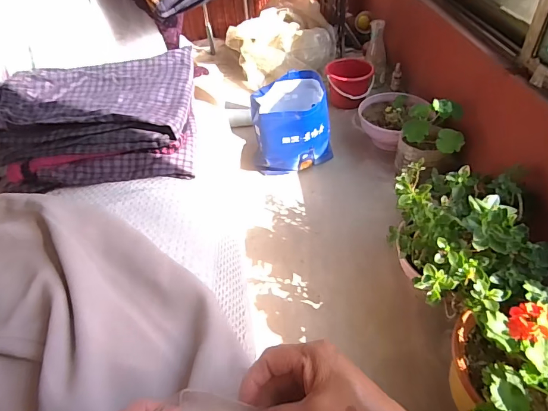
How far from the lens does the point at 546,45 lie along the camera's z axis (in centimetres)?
101.6

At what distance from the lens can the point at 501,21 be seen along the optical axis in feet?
4.153

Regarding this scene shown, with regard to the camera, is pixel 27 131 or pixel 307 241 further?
pixel 307 241

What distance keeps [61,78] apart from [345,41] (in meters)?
1.866

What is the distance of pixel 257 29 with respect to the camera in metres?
2.037

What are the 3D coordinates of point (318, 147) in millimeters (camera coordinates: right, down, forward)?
(165, -218, 1406)

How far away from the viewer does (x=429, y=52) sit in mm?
1732

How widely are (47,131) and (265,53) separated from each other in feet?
5.402

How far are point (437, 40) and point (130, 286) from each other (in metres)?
1.702

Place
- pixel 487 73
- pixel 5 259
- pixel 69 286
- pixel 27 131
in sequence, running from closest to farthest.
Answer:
pixel 69 286
pixel 5 259
pixel 27 131
pixel 487 73

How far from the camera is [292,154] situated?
54.52 inches

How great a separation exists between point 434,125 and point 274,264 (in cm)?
73.3

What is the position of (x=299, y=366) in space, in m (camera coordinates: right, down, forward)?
(0.020, 0.122, 0.303)

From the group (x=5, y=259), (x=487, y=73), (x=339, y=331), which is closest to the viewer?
(x=5, y=259)

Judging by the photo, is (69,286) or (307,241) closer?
(69,286)

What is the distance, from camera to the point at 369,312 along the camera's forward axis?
40.97 inches

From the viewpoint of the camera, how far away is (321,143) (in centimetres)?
140.9

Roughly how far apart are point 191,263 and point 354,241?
33.02 inches

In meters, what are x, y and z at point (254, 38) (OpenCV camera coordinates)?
(-0.104, -0.918, 2.057)

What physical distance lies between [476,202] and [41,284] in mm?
799

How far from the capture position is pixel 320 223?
1.292 m

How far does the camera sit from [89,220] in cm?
49.0

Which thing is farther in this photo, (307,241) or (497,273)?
(307,241)
